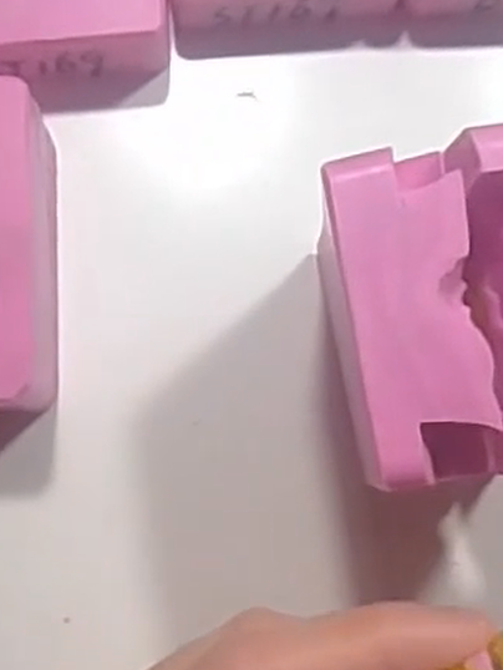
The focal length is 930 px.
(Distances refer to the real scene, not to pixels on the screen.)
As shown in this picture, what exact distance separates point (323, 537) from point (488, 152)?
0.322ft

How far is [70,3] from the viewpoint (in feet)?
0.71

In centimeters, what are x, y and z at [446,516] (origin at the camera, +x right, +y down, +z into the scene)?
(4.5, 4.3, 22.0)

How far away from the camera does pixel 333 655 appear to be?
0.489ft

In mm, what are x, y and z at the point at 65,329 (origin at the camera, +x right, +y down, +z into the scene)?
(-45, -1, 224)

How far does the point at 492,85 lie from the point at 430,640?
13.7cm

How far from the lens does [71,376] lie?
0.22 m

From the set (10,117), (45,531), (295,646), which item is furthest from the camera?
(45,531)

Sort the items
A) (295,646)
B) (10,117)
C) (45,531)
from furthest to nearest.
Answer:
1. (45,531)
2. (10,117)
3. (295,646)

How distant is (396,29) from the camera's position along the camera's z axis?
0.776ft

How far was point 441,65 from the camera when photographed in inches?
9.31

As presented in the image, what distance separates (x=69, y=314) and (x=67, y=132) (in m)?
0.04

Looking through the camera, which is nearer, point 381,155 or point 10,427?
point 381,155

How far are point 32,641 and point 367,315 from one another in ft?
0.39

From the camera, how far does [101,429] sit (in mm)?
220

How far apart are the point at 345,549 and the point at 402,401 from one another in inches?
2.91

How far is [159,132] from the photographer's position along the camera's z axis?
23.3 cm

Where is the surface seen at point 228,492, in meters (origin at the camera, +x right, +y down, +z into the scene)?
(-0.006, 0.038, 0.219)

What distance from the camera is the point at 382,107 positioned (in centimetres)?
23.2

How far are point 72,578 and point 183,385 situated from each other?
0.05m

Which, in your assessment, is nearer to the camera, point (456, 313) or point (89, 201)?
point (456, 313)

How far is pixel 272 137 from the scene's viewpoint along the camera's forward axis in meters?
0.23
